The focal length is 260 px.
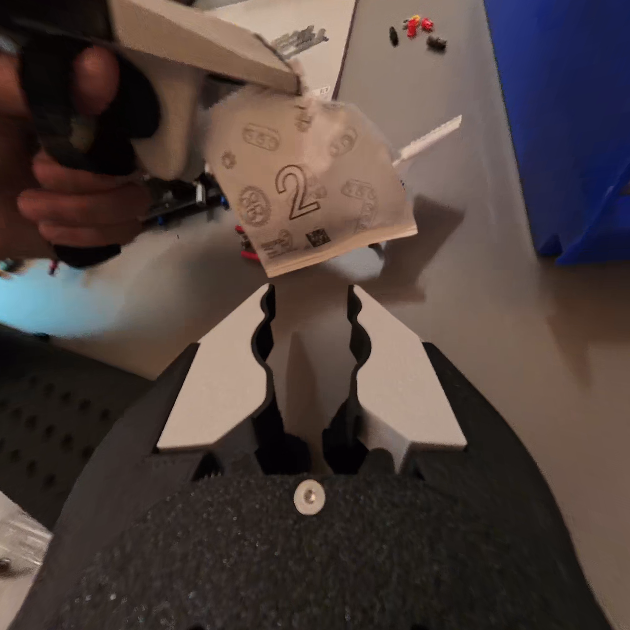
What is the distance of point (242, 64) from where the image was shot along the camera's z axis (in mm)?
99

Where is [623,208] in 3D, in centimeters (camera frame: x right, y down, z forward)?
(11.2, -3.9, 9.6)

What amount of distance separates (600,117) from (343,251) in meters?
0.101

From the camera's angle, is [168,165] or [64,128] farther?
[168,165]

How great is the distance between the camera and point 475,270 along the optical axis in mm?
153

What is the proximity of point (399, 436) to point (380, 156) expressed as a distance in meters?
0.112

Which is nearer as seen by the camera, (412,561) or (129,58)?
(412,561)

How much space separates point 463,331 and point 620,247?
0.067 m

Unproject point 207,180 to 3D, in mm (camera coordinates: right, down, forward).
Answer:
(-91, -114, 223)

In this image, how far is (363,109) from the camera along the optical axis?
21.5cm

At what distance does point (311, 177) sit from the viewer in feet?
0.393

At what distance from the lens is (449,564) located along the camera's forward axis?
0.042 meters

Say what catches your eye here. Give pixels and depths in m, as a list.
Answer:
- dark part-built model (183, 201): 0.230 m
- bag (316, 187): 0.122 m

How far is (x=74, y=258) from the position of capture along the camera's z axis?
160mm

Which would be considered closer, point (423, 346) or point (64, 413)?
point (423, 346)

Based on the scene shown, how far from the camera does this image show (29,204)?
0.428 ft

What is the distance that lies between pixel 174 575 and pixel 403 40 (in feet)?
1.128

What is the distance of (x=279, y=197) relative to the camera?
0.126 metres
